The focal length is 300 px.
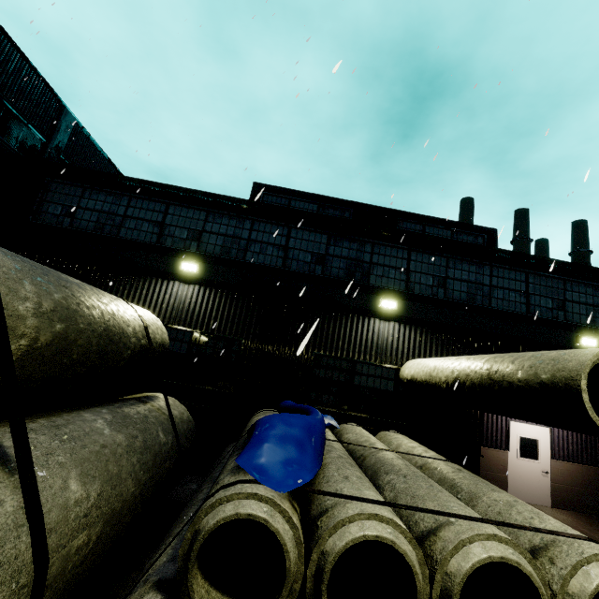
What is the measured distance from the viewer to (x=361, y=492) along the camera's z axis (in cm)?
310

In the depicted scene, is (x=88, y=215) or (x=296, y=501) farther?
(x=88, y=215)

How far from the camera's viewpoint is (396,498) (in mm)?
3752

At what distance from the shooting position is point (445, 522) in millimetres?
2945

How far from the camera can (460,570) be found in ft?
8.30

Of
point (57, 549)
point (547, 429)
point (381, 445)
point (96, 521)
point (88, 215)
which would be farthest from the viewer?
point (547, 429)

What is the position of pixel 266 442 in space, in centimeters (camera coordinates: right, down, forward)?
(-37, 159, 334)

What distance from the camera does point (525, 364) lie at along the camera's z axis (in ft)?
14.2

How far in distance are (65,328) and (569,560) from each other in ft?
18.4

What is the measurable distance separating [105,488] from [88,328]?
1911 mm

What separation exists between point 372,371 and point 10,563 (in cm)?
783

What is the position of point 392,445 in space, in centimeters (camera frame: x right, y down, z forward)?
(214, 335, 690)

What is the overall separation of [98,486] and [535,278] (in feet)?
39.4

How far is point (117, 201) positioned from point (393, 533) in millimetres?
10648

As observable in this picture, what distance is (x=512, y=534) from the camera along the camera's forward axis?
3271mm

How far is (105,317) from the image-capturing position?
14.3 feet

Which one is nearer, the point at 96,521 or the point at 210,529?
the point at 210,529

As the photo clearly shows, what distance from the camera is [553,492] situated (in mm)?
10016

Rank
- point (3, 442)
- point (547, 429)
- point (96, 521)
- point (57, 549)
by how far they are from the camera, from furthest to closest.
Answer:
point (547, 429) → point (96, 521) → point (3, 442) → point (57, 549)

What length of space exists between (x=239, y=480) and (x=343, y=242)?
778 cm

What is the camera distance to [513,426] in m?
10.4

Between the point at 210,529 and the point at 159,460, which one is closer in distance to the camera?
the point at 210,529

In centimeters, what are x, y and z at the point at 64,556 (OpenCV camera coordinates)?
(-192, 210, 245)
